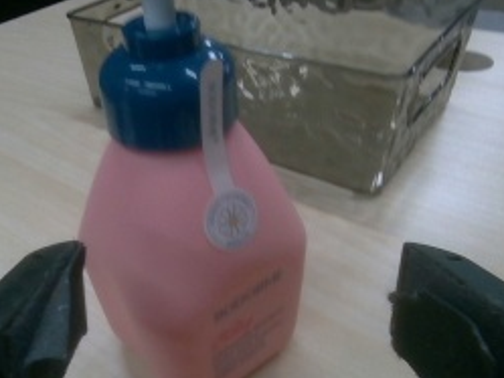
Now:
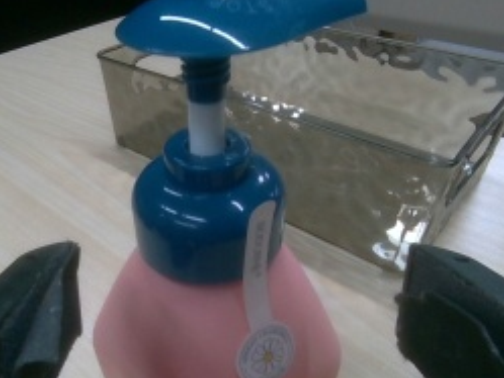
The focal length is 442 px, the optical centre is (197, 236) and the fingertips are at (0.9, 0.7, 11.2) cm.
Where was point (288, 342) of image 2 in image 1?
[250, 209]
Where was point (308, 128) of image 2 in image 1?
[271, 59]
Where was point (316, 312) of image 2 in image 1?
[276, 189]
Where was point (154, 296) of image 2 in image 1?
[128, 174]
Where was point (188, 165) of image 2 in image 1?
[145, 36]
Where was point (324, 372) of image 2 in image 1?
[291, 249]
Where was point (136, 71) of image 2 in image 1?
[107, 26]
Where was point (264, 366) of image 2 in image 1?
[230, 230]
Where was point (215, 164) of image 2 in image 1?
[168, 34]
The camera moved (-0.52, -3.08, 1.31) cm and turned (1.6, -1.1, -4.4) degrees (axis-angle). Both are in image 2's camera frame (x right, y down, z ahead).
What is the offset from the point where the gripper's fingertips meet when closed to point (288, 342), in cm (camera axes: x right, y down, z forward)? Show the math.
Same point in image 1: (250, 209)
Lens distortion: small
Corrected for the turn = (250, 209) rotated by (-1.6, 1.1, 4.4) degrees = (260, 226)
Disparity in y = 226 - 342 = -116 px
Pixels from centre = 226 - 236 = -10 px
Depth = (focal length × move down - pixels from centre × move ahead) / disparity = (442 × (-3.08) - (-10) × 1.31) / (-116) = (-1361.36 - (-13.1)) / (-116) = -1348.26 / (-116) = 11.6 cm
Right of the camera = (x - centre x) × depth / focal length = (288 - 197) × 11.6 / 442 = 2.4 cm
Down from the camera = (y - centre y) × depth / focal length = (342 - 236) × 11.6 / 442 = 2.8 cm
Offset = (right, down, depth) - fingertips = (2.4, 2.8, 11.6) - (0.9, 0.7, 11.2) = (1.5, 2.1, 0.4) cm
Between the fingers? no
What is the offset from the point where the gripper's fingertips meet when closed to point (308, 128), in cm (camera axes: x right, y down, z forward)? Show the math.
Same point in image 1: (271, 59)
Lens distortion: small
Corrected for the turn = (271, 59) rotated by (-1.6, 1.1, 4.4) degrees = (292, 79)
Disparity in y = 79 - 128 = -49 px
Pixels from centre = 79 - 236 = -157 px
Depth = (focal length × move down - pixels from centre × move ahead) / disparity = (442 × (-3.08) - (-157) × 1.31) / (-49) = (-1361.36 - (-205.67)) / (-49) = -1155.69 / (-49) = 23.6 cm
Right of the camera = (x - centre x) × depth / focal length = (308 - 197) × 23.6 / 442 = 5.9 cm
Down from the camera = (y - centre y) × depth / focal length = (128 - 236) × 23.6 / 442 = -5.8 cm
Offset = (right, down, depth) - fingertips = (5.9, -5.8, 23.6) - (0.9, 0.7, 11.2) = (5.0, -6.5, 12.4) cm
Between the fingers? no
